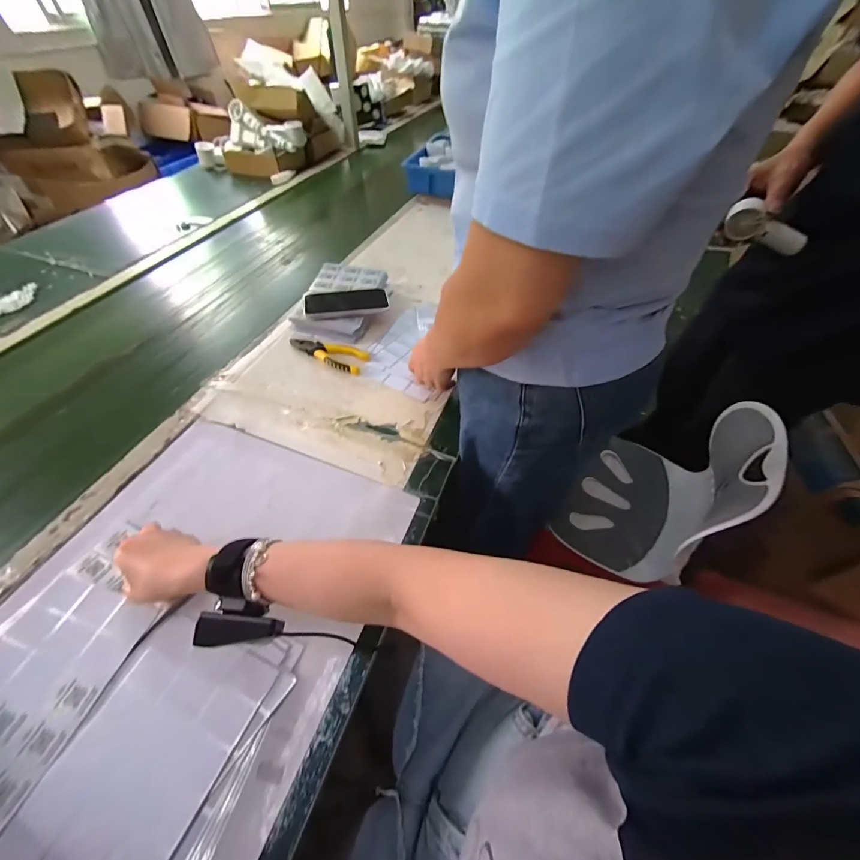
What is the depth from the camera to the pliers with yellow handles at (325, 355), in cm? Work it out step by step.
Opposite edges: (291, 339), (367, 361)
True span across the line of sight ~ 14.6 cm
Apparent span = sqrt((367 - 291)**2 + (361 - 339)**2) = 79 px
Focal length ~ 370 px
Distance from the camera = focal length * true span / apparent span = 370 * 14.6 / 79 = 68.4 cm
